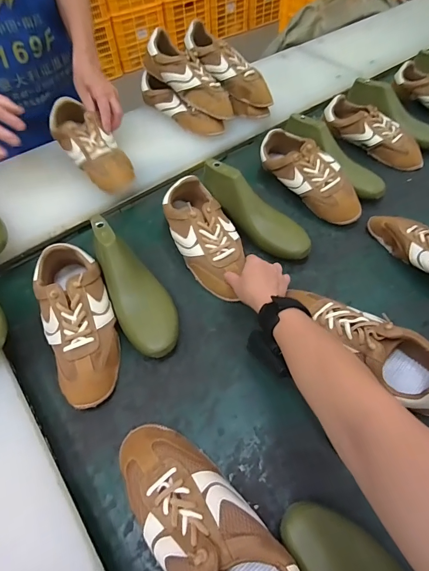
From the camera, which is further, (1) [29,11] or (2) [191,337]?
(1) [29,11]

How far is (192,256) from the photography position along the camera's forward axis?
580 mm

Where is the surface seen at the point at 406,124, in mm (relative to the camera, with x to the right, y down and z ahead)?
(444, -374, 768)

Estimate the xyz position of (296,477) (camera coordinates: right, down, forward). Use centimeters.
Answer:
(9.8, 22.6, 42.3)

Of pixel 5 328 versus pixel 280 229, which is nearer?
pixel 5 328

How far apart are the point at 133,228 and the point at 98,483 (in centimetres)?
41.7

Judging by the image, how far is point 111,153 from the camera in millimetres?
619

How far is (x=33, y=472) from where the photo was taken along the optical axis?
0.409m

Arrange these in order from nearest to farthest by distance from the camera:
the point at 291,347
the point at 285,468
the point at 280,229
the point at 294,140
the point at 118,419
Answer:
the point at 291,347
the point at 285,468
the point at 118,419
the point at 280,229
the point at 294,140

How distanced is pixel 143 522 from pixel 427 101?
101.8 centimetres

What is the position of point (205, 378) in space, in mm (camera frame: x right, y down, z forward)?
(-11, 129, 496)

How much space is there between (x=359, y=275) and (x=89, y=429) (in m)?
0.473

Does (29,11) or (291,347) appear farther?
(29,11)

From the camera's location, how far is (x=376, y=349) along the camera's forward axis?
0.427 metres

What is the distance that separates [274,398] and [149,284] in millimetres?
246

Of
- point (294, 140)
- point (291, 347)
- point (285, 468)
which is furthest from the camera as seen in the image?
point (294, 140)

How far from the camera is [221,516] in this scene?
1.215ft

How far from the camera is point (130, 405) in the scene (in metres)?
0.482

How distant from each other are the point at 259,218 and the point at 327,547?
0.451m

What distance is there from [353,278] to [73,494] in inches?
19.80

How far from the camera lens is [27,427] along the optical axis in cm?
44.0

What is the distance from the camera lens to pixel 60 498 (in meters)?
0.395

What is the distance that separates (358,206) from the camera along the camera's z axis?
62.6cm
